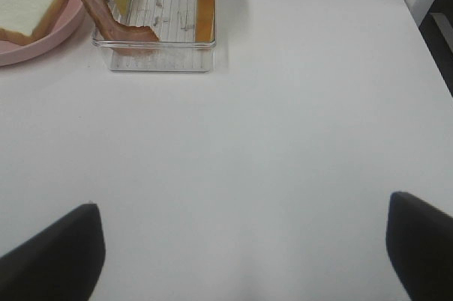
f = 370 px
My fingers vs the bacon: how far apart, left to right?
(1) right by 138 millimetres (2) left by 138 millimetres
2
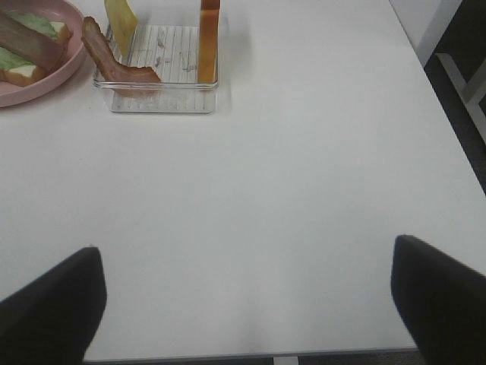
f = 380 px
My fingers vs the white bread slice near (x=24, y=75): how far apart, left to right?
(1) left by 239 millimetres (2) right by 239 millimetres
1
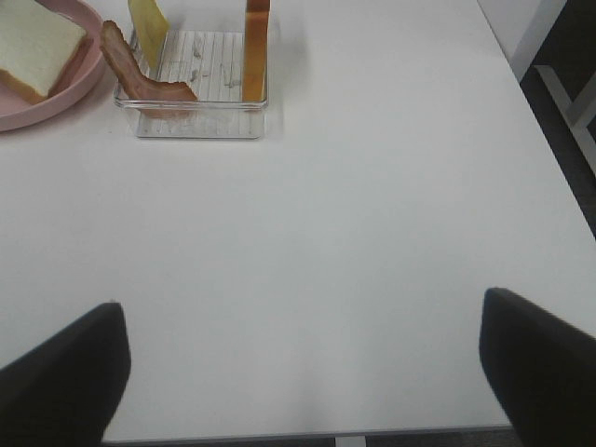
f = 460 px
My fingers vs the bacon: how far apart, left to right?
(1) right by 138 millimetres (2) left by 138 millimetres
2
